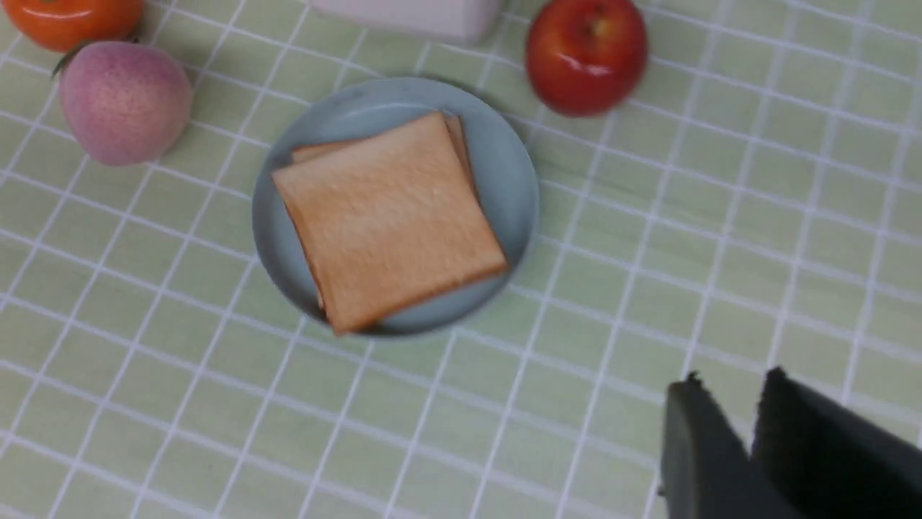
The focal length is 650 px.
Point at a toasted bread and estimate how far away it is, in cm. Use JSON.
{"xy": [392, 225], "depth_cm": 40.3}
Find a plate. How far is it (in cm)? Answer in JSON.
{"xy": [379, 103], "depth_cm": 45.5}
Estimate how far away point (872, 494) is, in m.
0.079
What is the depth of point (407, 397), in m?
0.408
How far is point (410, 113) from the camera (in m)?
0.455
